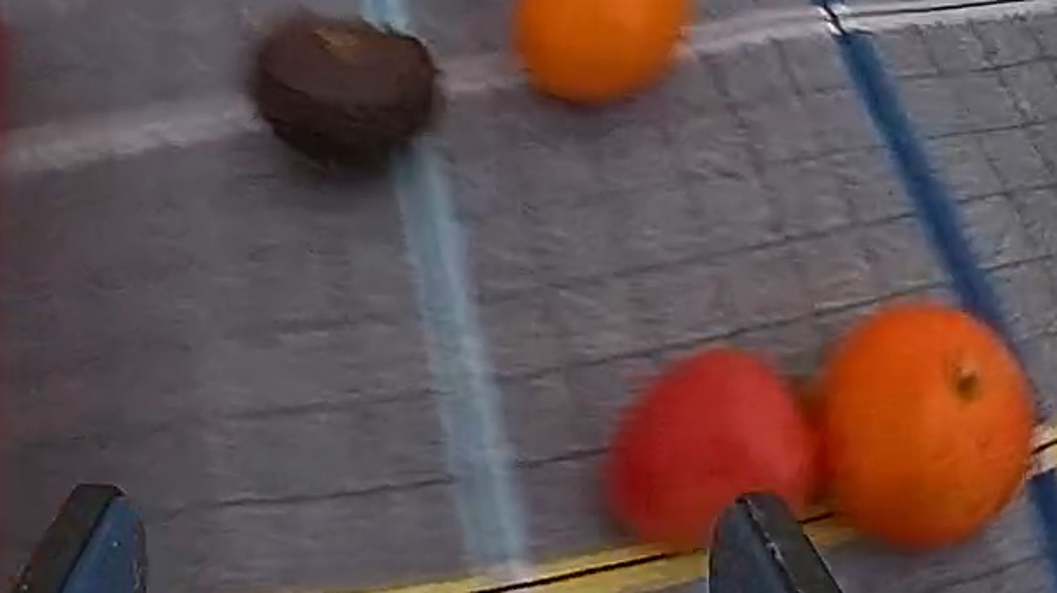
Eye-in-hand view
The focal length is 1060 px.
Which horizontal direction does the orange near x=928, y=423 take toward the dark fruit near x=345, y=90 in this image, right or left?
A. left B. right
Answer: A. left
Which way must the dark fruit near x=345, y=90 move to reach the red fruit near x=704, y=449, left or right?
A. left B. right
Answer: B. right
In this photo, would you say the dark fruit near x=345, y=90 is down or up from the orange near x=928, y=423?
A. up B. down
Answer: A. up
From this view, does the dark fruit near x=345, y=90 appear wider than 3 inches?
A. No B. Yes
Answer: A. No
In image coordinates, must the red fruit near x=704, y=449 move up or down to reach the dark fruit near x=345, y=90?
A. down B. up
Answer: B. up
